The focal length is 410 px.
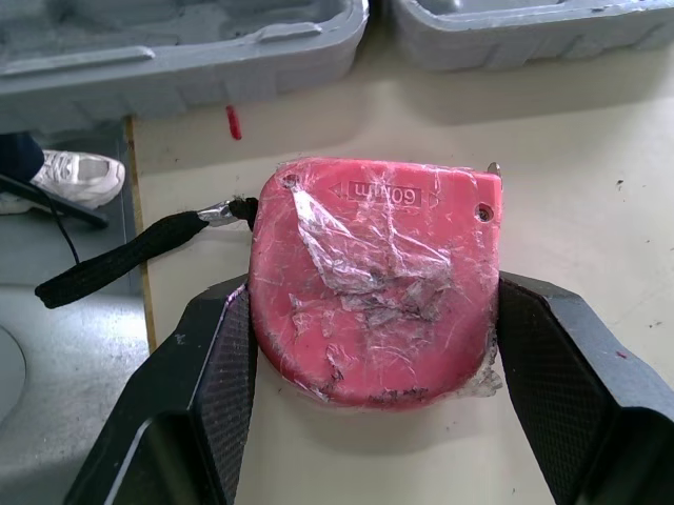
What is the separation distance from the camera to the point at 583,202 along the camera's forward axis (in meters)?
0.112

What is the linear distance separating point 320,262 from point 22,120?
84 mm

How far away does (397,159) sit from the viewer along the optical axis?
0.370 ft

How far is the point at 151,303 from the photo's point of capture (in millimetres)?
102

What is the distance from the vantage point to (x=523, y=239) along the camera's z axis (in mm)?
107

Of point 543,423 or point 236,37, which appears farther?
point 236,37

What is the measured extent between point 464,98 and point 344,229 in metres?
0.058

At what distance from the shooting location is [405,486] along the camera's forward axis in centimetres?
9.1

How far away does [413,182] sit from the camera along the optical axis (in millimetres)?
95

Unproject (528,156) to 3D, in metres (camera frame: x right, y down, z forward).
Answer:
(0.053, -0.027, 0.114)

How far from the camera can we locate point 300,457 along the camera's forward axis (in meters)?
0.091

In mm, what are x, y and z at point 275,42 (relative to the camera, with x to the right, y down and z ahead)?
(-15, -50, 99)

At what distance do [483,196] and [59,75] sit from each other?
0.331 feet

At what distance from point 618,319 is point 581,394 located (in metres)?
0.054

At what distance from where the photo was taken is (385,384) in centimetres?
8.3

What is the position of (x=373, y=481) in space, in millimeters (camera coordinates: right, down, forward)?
(8, 51, 91)

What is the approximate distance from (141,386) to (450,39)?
0.350 ft

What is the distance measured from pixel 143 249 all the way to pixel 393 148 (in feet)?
0.230

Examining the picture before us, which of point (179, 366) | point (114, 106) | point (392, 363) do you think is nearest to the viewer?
point (179, 366)

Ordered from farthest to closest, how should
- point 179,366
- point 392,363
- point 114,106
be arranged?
point 114,106 → point 392,363 → point 179,366

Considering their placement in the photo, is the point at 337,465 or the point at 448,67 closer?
the point at 337,465

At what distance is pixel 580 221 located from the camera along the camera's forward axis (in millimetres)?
110
